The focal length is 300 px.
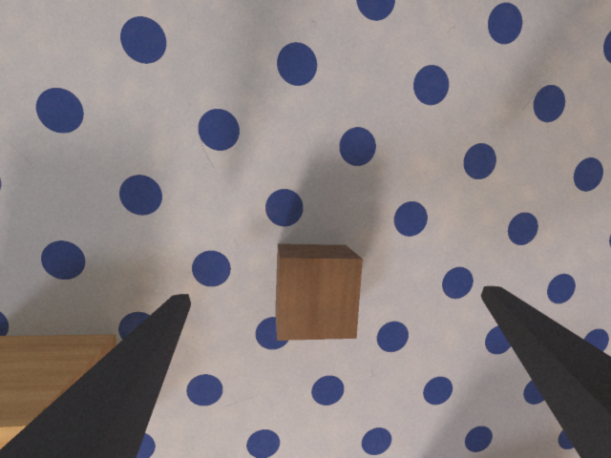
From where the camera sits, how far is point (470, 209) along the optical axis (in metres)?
0.14

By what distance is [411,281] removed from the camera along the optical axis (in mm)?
140

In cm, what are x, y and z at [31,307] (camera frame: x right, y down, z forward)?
(-10.9, 3.2, 12.0)

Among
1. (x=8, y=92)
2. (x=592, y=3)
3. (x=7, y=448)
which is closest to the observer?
(x=7, y=448)

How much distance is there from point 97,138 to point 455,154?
14.6cm

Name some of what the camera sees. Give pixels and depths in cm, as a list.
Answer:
- block (317, 292): 10.9 cm

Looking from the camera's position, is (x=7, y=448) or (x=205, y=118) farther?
(x=205, y=118)

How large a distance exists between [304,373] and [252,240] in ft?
0.22

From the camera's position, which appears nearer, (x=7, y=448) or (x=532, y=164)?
(x=7, y=448)

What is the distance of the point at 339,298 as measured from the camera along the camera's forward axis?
0.364 ft

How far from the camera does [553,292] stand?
0.495 feet

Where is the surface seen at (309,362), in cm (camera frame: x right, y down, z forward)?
(0.2, 6.2, 14.0)

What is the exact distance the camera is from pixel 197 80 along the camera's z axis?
0.376 ft

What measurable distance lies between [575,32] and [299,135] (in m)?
0.13

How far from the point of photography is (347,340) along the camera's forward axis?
14.1cm

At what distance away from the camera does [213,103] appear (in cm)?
11.7

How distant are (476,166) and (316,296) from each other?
9.3 centimetres

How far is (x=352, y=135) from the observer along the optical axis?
0.13 metres
